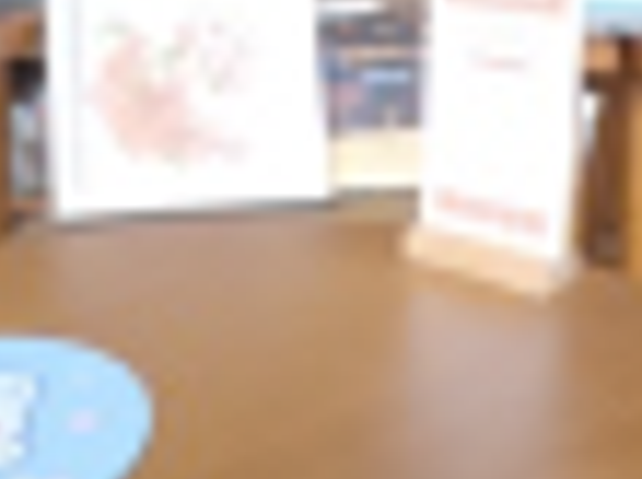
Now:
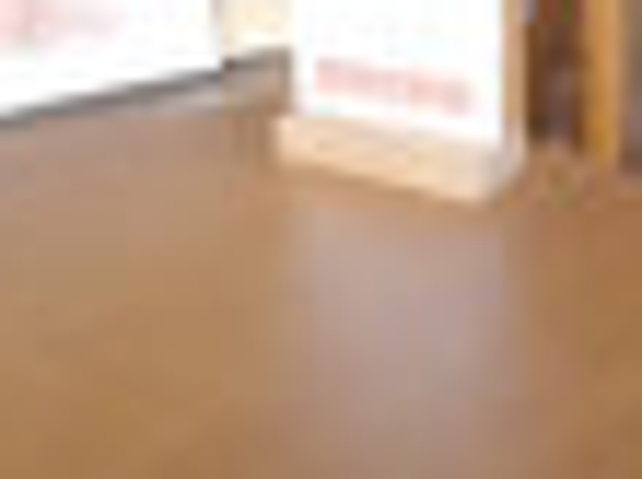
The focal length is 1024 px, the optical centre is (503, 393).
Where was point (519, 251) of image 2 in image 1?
[571, 328]
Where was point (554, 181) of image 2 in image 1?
[601, 291]
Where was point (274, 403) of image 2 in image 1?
[412, 395]
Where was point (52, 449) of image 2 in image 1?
[265, 406]
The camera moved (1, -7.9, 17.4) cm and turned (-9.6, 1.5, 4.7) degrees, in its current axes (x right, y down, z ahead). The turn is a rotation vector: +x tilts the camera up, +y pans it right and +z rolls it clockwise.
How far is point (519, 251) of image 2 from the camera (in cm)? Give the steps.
Same point in image 1: (571, 328)
Lens distortion: small
With the camera's turn undone = (571, 328) rotated by (9.6, -1.5, -4.7) degrees = (533, 148)
Disparity in y = 148 - 251 = -103 px
Pixels from centre = 148 - 393 = -245 px
Depth = (focal length · move down - pixels from centre · move ahead) / disparity = (1024 · (-7.9) - (-245) · 17.4) / (-103) = (-8089.6 - (-4263)) / (-103) = -3826.6 / (-103) = 37.2 cm
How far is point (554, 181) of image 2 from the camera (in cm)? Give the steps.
Same point in image 1: (601, 291)
Lens distortion: small
With the camera's turn undone = (601, 291) rotated by (9.6, -1.5, -4.7) degrees = (561, 107)
Disparity in y = 107 - 181 = -74 px
Pixels from centre = 107 - 393 = -286 px
Depth = (focal length · move down - pixels from centre · move ahead) / disparity = (1024 · (-7.9) - (-286) · 17.4) / (-74) = (-8089.6 - (-4976.4)) / (-74) = -3113.2 / (-74) = 42.1 cm
